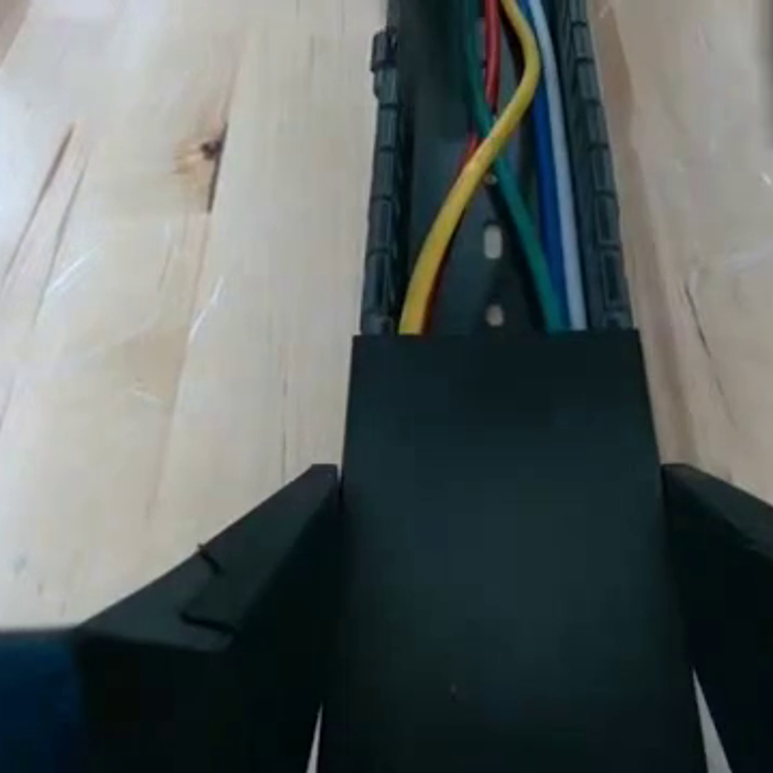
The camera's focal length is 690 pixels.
In the wrist camera image, what side-to-side and up-down translation aligns the tool tip with the long black slotted plastic channel at [385, 194]?
Shift it 23 millimeters left and 42 millimeters up.

How far forward is the long black slotted plastic channel at [385, 194], measured from the fingertips along where the gripper points?
Close to 49 millimeters.

